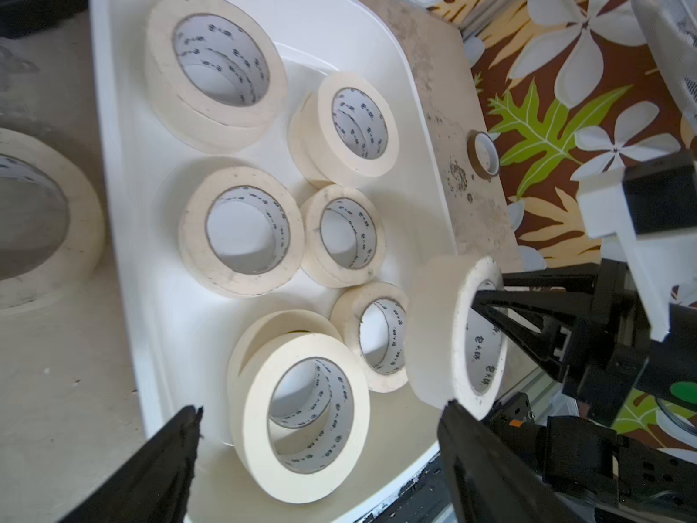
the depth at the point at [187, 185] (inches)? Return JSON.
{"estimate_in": 10.7}
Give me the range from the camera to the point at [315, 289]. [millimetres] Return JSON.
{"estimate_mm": 339}
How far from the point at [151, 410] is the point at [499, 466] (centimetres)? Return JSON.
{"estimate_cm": 17.4}
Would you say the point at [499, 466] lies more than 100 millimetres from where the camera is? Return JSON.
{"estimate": false}
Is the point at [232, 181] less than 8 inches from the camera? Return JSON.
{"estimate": false}
